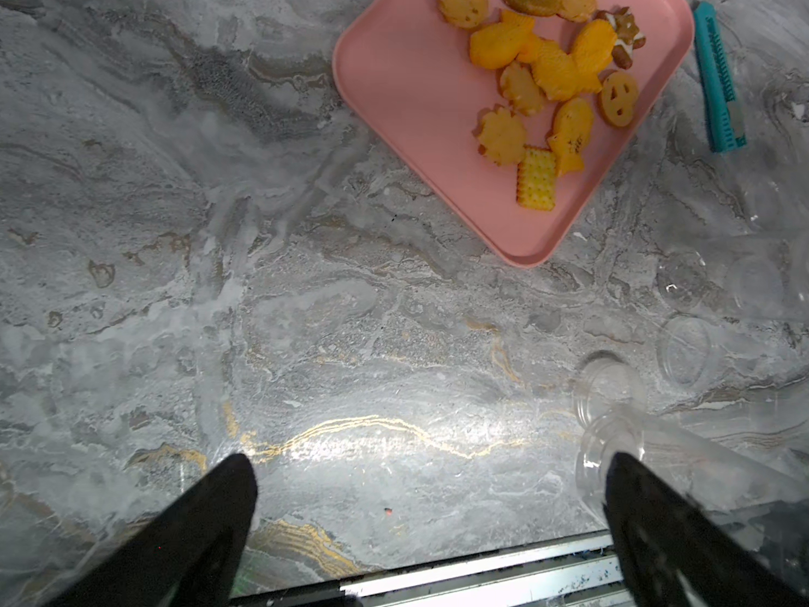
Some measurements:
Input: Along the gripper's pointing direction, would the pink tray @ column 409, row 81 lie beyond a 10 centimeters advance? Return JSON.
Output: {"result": true}
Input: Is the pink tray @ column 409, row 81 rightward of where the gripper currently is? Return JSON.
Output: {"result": false}
